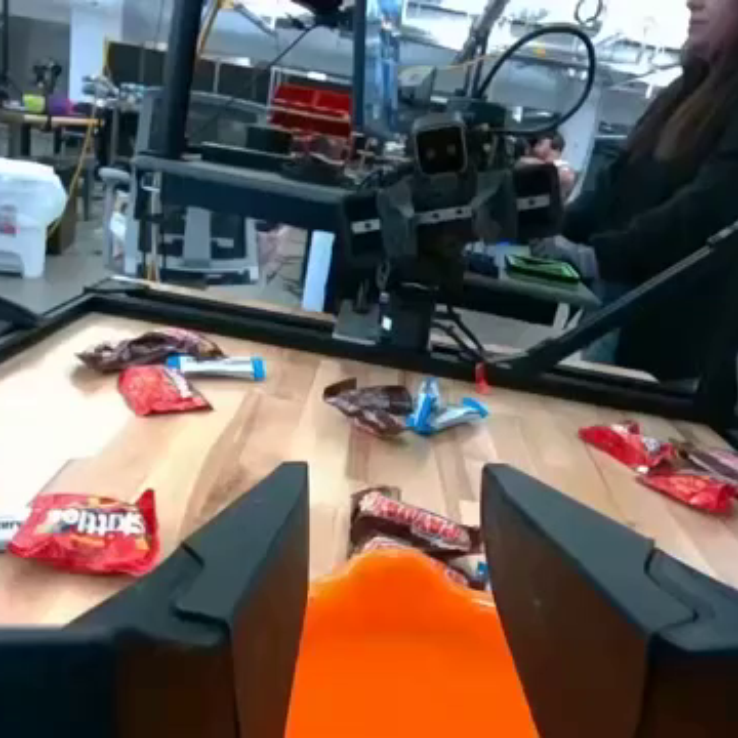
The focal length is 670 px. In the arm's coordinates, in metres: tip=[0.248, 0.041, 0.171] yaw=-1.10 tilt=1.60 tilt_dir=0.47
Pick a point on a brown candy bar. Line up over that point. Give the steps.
Brown candy bar: pixel (384, 515)
Spot straight below the gripper: below the image
Offset right in the image ~ 0.044 m
Offset up in the image ~ 0.267 m
Image right, in the arm's axes = (cos(yaw), sin(yaw)) = (cos(-1.10), sin(-1.10)) = (0.454, -0.891)
Image up, in the arm's axes = (-sin(yaw), cos(yaw)) = (0.891, 0.454)
Move = offset right * image right + offset up * image up = 0.044 * (0.454, -0.891) + 0.267 * (0.891, 0.454) = (0.258, 0.082) m
Goal = tip + move = (0.248, 0.041) + (0.258, 0.082) = (0.506, 0.123) m
Length of the move = sqrt(0.258**2 + 0.082**2) = 0.271 m
Already lined up (within 0.02 m)? 0.271 >= 0.02, so no
